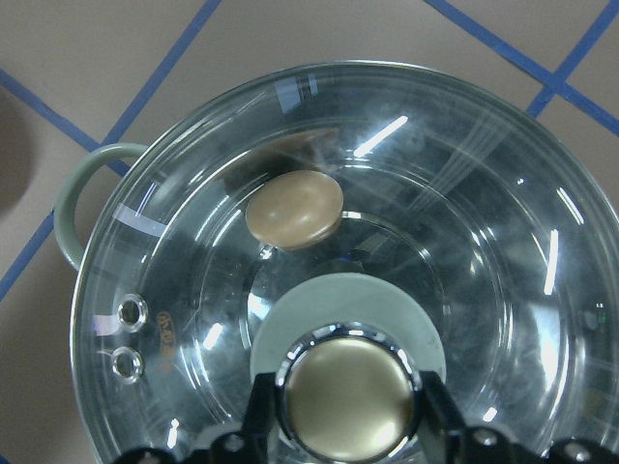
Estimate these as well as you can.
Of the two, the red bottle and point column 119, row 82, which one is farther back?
I can't spot any red bottle.
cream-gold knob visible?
Yep.
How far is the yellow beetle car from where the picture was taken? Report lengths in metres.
I'd need a view that shows the yellow beetle car, and this one doesn't.
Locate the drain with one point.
I can't answer that: there isn't a drain in the photo.
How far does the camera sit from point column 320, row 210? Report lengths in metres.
0.256 m.
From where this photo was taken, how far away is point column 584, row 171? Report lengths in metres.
0.180 m.
